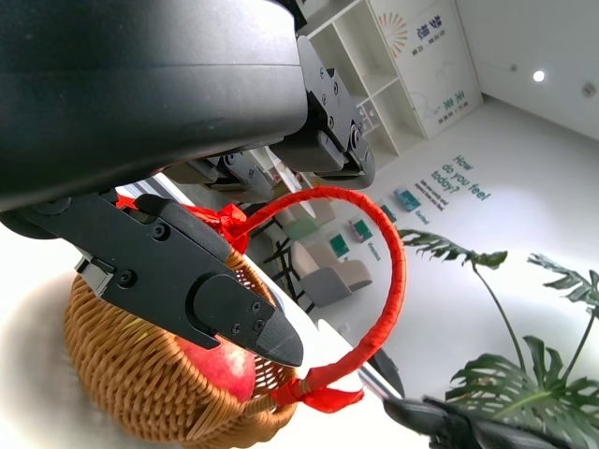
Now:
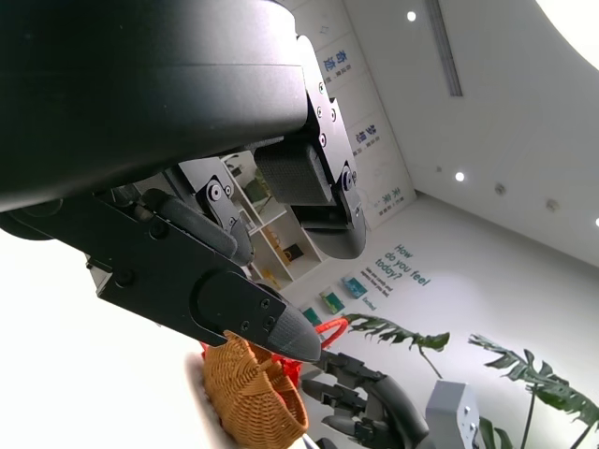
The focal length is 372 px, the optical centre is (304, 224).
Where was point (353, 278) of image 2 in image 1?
[406, 190]
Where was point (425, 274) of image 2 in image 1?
[485, 188]
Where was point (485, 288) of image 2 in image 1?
[552, 204]
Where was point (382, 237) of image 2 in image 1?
[440, 147]
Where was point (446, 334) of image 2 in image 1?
[504, 252]
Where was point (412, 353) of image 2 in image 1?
[464, 270]
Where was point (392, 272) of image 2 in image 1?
[449, 185]
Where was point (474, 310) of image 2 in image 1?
[536, 227]
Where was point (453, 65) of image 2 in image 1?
out of view
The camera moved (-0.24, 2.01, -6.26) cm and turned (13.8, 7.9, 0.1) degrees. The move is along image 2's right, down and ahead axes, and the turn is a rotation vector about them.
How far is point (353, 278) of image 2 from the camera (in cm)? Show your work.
Same point in image 1: (406, 190)
Lens distortion: small
Corrected for the turn = (406, 190) rotated by (-13.8, -7.9, -0.1) degrees = (353, 280)
Disparity in y = 280 - 278 = 2 px, too small to triangulate
Depth ~ 383.8 cm
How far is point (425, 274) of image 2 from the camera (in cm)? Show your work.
Same point in image 1: (485, 188)
Lens distortion: small
Corrected for the turn = (485, 188) rotated by (-13.8, -7.9, -0.1) degrees = (426, 277)
Disparity in y = 277 - 274 = 3 px, too small to triangulate
Depth ~ 345.9 cm
